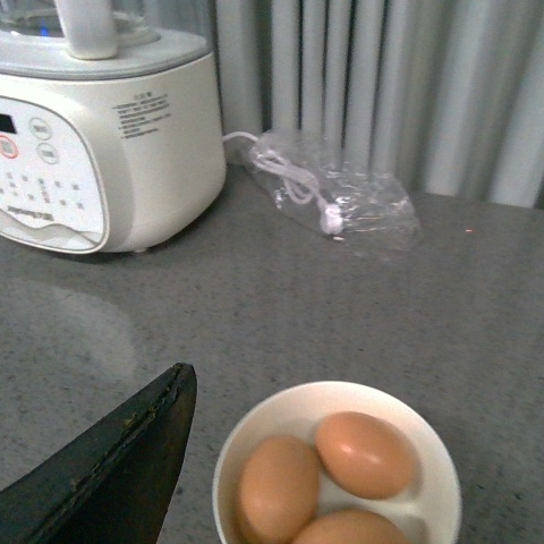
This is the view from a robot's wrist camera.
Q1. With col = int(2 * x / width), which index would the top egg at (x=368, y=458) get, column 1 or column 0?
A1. column 1

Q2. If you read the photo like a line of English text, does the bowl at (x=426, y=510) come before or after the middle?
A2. after

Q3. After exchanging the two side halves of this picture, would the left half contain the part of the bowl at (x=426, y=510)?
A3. yes

